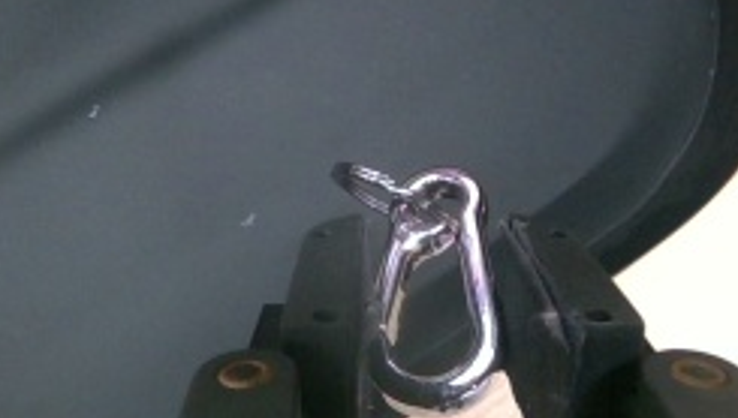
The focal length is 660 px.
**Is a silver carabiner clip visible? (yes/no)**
yes

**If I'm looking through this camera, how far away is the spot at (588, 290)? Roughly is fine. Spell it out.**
eight centimetres

